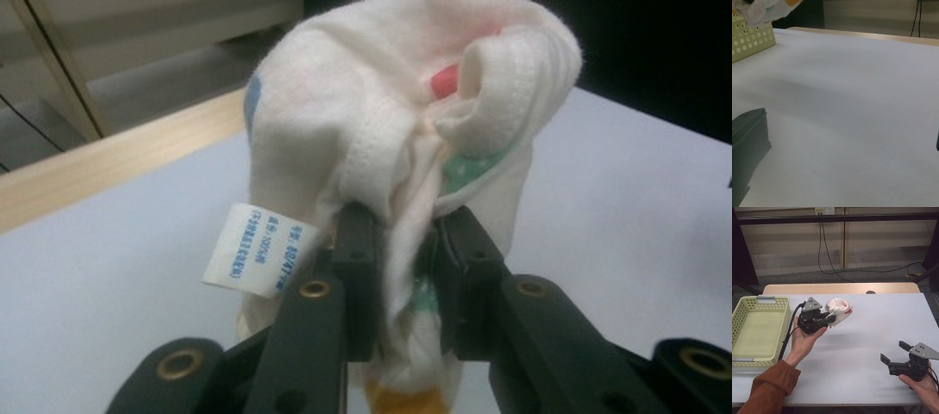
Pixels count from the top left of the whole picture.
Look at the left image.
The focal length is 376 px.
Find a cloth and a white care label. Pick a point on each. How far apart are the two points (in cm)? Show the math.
Cloth: pixel (389, 111), depth: about 8.9 cm
White care label: pixel (259, 251), depth: about 9.1 cm
Difference in the image plane: about 4.6 cm
Depth difference = 9.1 - 8.9 = 0.2 cm
Total distance = sqrt(difference in the image plane^2 + depth difference^2) = sqrt(4.6^2 + 0.2^2) = 4.6 cm
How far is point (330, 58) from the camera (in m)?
0.10
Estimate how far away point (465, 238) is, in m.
0.08
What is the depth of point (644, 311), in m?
0.24
